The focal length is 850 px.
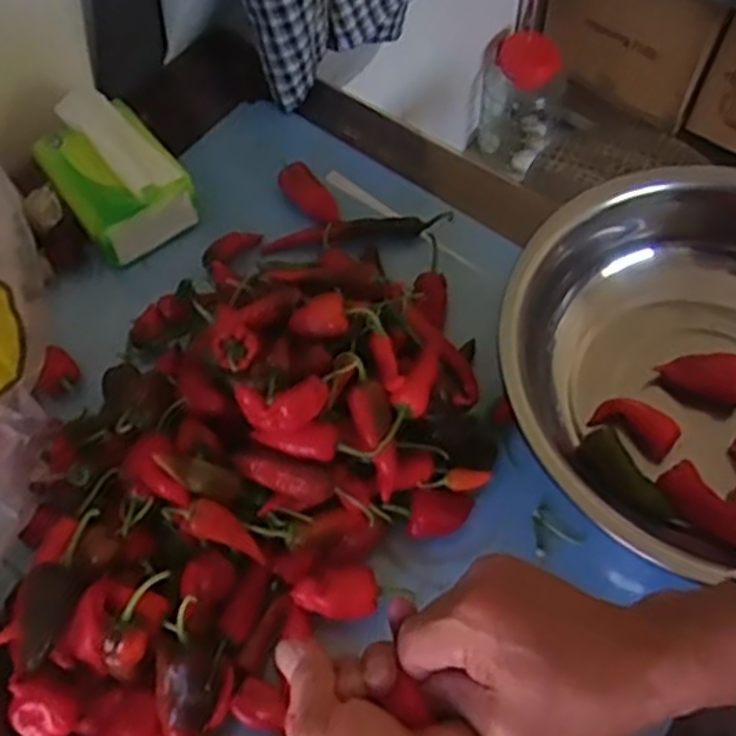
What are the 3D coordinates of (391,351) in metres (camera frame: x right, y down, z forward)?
(0.019, -0.014, 0.658)

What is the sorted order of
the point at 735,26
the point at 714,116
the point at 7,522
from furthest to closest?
the point at 714,116
the point at 735,26
the point at 7,522

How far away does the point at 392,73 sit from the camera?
1.679 metres

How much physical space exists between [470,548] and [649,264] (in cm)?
28.8

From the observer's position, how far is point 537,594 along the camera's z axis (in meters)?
0.395

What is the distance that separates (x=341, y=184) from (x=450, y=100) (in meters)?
0.970

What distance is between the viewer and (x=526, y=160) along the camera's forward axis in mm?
1753

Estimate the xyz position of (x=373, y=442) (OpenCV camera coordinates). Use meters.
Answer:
(0.005, 0.053, 0.629)

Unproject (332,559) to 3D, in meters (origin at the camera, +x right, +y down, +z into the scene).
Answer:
(-0.025, 0.140, 0.651)

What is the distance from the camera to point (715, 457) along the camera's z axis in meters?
0.715

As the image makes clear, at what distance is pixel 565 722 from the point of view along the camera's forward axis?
366 millimetres

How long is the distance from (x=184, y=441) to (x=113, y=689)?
167 millimetres

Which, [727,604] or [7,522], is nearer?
[727,604]

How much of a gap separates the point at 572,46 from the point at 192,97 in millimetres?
1022

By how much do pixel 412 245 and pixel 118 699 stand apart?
17.32 inches

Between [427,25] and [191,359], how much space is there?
116.7cm

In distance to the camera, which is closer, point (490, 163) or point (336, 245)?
point (336, 245)

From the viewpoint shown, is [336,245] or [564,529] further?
[336,245]

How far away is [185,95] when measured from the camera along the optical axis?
955 mm

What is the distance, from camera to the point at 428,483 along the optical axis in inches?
25.94

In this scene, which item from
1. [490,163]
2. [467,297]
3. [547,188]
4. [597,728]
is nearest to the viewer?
[597,728]

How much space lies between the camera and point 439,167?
87.1 cm

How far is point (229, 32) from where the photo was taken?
94.0cm
